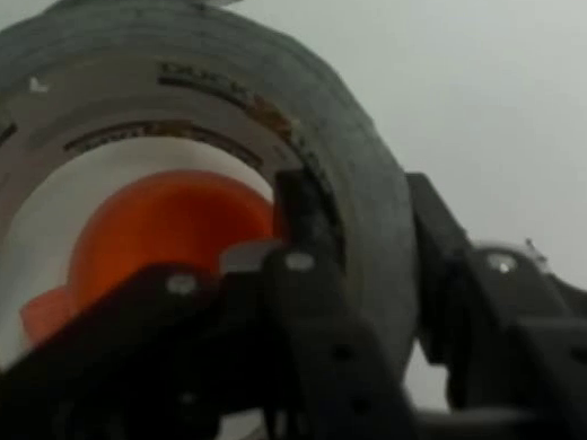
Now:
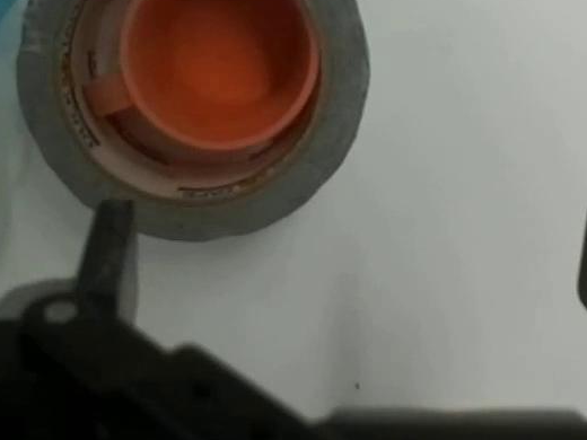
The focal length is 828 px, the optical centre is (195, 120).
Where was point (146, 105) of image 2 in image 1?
hidden
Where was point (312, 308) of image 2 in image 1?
out of view
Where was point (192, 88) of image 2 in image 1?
hidden
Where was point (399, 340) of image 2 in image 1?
out of view
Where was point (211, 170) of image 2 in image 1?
out of view
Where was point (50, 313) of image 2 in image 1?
on the gripper
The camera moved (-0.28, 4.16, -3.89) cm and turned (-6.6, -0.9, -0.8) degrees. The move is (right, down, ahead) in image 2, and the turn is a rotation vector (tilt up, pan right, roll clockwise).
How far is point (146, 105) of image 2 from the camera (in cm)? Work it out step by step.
In image 1: hidden, so can't triangulate
Depth ≈ 24.8 cm
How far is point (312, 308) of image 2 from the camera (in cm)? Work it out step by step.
In image 1: out of view, so can't triangulate
Depth ≈ 29.3 cm
